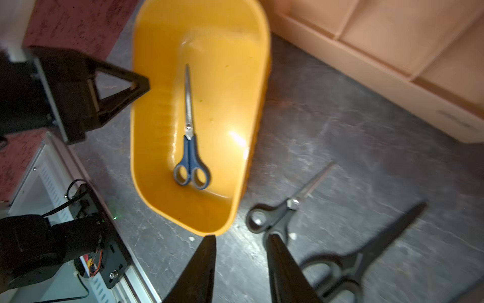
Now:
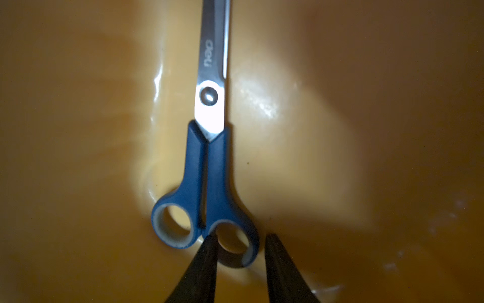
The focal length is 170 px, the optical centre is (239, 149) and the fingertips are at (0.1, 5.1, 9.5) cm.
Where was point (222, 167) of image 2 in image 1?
[194, 148]
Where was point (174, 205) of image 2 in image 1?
[181, 166]
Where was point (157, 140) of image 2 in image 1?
[176, 144]
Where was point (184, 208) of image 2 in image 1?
[184, 166]
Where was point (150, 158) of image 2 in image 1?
[174, 148]
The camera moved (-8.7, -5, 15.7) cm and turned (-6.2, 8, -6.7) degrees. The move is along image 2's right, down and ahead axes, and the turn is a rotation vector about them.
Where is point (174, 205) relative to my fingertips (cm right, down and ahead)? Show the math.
Same point in image 1: (181, 166)
Lens distortion: small
With the camera's turn undone = (181, 166) rotated by (6.2, -8, 6.7) degrees = (153, 139)
Parallax in y = 139 − 205 = -66 px
Pixels from centre = 139 − 149 = -10 px
Depth = (focal length × move down − pixels from centre × move ahead) / parallax = (170 × (-5) − (-10) × 15.7) / (-66) = (-850 − (-157)) / (-66) = -693 / (-66) = 10.5 cm
Right of the camera ≈ -4.0 cm
Down from the camera ≈ 3.2 cm
Offset = (right, down, depth) − fingertips = (-4.0, 3.2, 10.5) − (0.1, 5.1, 9.5) = (-4.1, -1.9, 1.0) cm
Between the fingers? no
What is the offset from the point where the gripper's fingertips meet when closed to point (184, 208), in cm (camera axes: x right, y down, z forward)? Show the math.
Same point in image 1: (184, 166)
Lens distortion: small
With the camera's turn undone = (184, 166) rotated by (6.2, -8, 6.7) degrees = (156, 140)
Parallax in y = 140 − 208 = -68 px
Pixels from centre = 140 − 149 = -9 px
Depth = (focal length × move down − pixels from centre × move ahead) / parallax = (170 × (-5) − (-9) × 15.7) / (-68) = (-850 − (-141.3)) / (-68) = -708.7 / (-68) = 10.4 cm
Right of the camera ≈ -3.4 cm
Down from the camera ≈ 3.3 cm
Offset = (right, down, depth) − fingertips = (-3.4, 3.3, 10.4) − (0.1, 5.1, 9.5) = (-3.5, -1.8, 0.9) cm
Between the fingers? no
